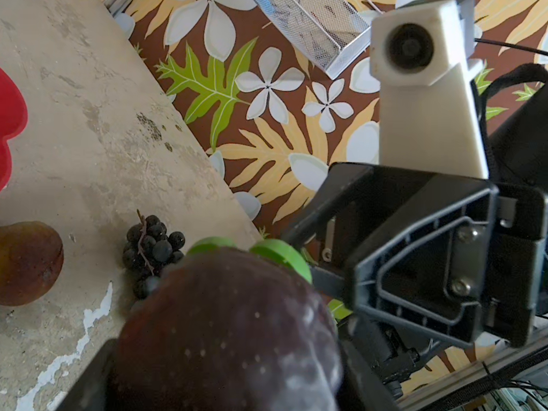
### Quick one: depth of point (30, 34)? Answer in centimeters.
Point (30, 34) sits about 42 cm away.

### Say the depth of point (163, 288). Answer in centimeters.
Looks like 8 cm.

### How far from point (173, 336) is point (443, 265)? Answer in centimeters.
Just about 13 cm.

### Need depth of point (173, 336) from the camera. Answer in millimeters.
It's 73 mm away.

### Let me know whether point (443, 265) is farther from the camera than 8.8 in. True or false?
False.

